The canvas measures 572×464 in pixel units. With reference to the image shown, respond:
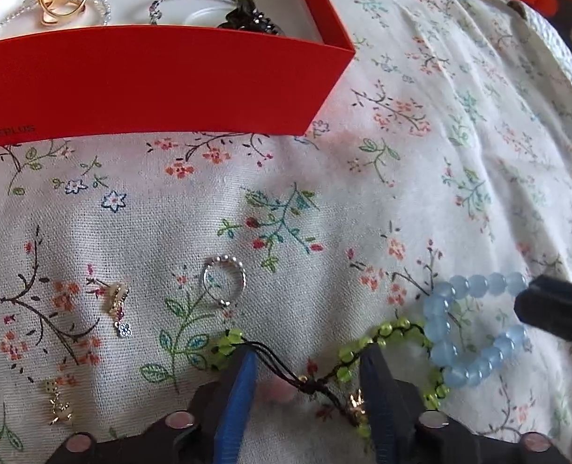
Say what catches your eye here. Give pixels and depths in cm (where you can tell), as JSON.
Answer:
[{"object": "green bead bracelet", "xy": [382, 340]}, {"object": "blue bead bracelet", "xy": [465, 338]}, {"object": "silver ring", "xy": [224, 280]}, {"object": "red box", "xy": [147, 76], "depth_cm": 11.5}]

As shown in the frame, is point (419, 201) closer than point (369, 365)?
No

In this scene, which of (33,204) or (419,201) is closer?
(33,204)

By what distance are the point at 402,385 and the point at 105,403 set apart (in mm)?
94

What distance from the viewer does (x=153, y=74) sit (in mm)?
115

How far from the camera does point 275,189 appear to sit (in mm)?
149

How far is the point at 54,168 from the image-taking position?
119mm

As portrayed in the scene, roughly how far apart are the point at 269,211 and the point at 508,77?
14.29 inches

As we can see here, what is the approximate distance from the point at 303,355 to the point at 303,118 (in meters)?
0.108

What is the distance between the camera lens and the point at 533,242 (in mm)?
195

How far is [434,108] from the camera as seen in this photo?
0.218 metres

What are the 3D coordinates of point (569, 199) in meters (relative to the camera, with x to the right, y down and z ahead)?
(0.261, -0.037, 0.239)

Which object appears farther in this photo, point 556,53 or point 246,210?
point 556,53

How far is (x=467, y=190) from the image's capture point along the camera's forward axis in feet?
0.627

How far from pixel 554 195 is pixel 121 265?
316mm

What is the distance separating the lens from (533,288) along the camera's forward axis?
0.137 m

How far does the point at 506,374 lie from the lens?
14.0cm

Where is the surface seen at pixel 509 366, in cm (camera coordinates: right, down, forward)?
(11.6, 6.9, 14.2)
